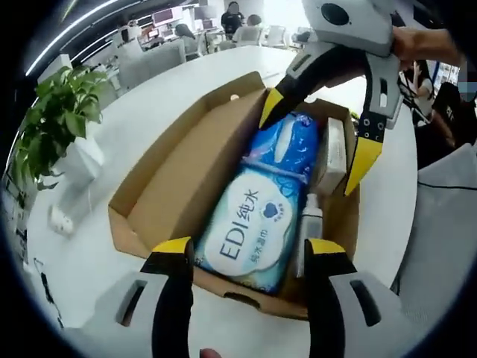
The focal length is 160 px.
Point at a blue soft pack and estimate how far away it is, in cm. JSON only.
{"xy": [246, 244], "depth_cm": 13.6}
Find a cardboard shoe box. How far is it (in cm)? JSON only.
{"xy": [169, 194], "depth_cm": 16.2}
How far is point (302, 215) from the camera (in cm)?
18.3
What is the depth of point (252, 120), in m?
0.215
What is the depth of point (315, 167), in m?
0.223
